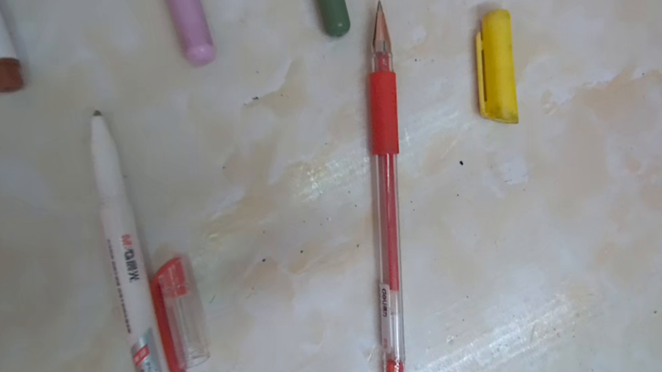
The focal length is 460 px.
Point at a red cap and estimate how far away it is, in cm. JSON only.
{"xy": [182, 313], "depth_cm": 16.7}
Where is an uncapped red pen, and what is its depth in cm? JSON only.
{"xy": [386, 199], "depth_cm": 18.0}
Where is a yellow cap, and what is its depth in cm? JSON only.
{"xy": [497, 64], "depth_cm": 18.2}
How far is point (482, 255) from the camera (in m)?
0.192
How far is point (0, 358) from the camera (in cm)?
15.5
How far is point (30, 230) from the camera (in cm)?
15.7
